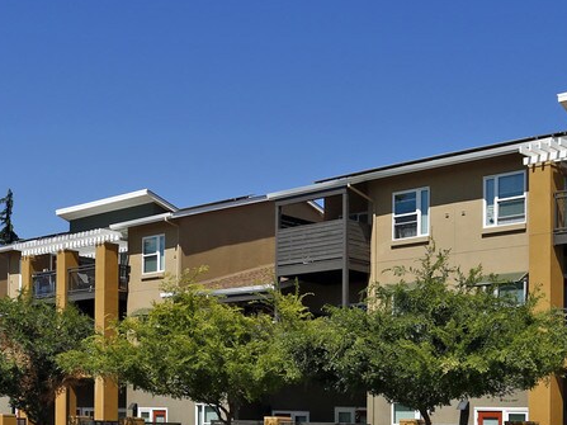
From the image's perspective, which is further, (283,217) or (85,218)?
(85,218)

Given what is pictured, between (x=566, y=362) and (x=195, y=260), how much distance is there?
18464 mm

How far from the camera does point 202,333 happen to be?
32.2 m

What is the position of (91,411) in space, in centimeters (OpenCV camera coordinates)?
(-818, 858, 4866)

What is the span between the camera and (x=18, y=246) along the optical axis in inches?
2060

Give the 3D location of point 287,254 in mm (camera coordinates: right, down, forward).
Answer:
(139, 1370, 36467)

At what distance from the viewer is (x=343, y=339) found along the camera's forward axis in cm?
2553

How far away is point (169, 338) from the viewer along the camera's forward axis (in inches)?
1277

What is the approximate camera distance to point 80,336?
41.3 m

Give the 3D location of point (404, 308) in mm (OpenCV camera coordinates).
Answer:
(2803, 2244, 25723)

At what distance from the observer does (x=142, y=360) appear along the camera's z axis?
33.1 meters

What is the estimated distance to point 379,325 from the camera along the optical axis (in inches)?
999

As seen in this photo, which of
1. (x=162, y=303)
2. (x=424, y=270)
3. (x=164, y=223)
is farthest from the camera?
(x=164, y=223)

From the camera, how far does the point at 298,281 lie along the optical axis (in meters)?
37.1

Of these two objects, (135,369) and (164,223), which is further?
(164,223)

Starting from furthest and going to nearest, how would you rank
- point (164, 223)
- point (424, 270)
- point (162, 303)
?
point (164, 223), point (162, 303), point (424, 270)

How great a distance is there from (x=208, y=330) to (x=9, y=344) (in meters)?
12.1

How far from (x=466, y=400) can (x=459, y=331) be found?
4996 millimetres

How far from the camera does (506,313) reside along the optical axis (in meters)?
24.2

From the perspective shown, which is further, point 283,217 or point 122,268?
point 122,268

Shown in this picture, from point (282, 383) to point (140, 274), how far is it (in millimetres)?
14100

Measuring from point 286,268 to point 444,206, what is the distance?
6168 mm

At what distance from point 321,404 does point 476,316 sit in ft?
45.9
